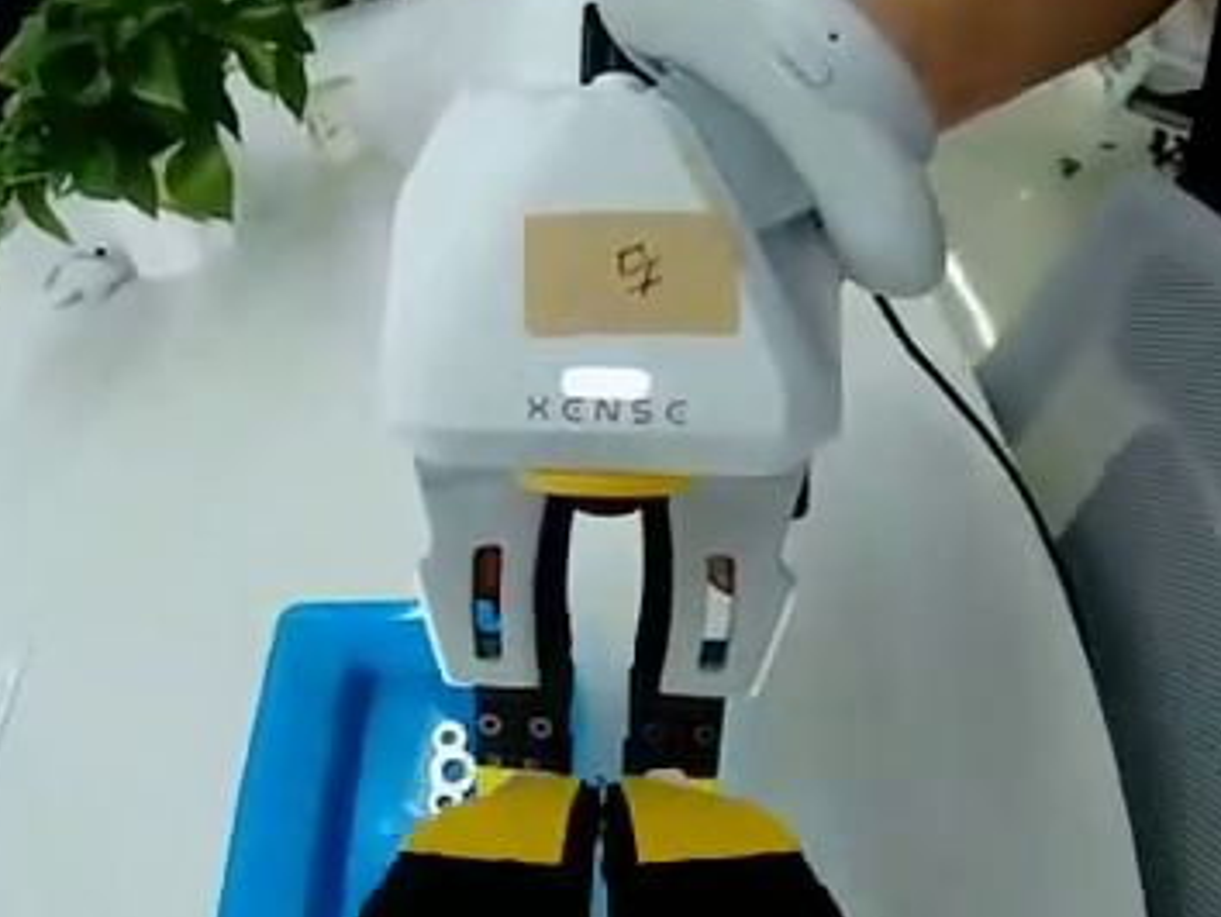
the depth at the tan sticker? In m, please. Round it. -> 0.08 meters.
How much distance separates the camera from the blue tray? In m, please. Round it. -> 0.30 meters.
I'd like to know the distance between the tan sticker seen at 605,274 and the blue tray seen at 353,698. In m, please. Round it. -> 0.27 meters.
